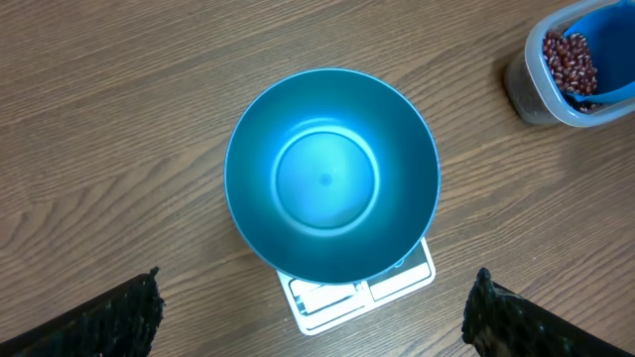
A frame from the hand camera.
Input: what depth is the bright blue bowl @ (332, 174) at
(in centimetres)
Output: Around 31.1 centimetres.
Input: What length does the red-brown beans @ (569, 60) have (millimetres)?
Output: Roughly 65 millimetres.
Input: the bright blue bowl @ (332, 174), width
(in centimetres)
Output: Roughly 16.5 centimetres.
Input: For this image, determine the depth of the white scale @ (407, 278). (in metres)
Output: Roughly 0.332 metres.
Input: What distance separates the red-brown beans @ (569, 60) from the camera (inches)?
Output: Close to 12.5 inches.
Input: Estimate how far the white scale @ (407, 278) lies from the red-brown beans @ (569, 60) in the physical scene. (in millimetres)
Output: About 271 millimetres, straight-line.
